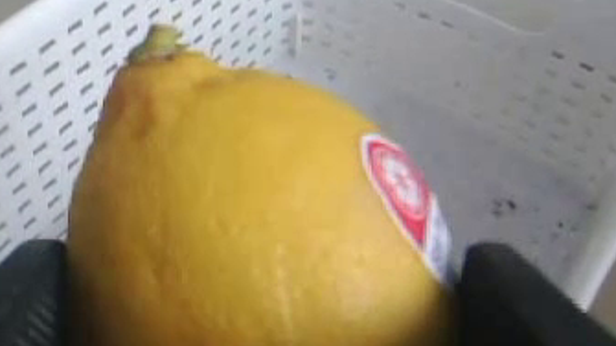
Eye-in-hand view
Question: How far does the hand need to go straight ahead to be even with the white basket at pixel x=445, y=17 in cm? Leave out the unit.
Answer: 18.3

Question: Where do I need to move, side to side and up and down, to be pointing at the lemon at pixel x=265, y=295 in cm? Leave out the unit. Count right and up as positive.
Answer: -0.1, 1.8

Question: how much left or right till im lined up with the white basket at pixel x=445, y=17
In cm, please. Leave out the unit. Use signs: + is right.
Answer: 6.2

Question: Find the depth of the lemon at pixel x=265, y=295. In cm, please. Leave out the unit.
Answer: 9.3

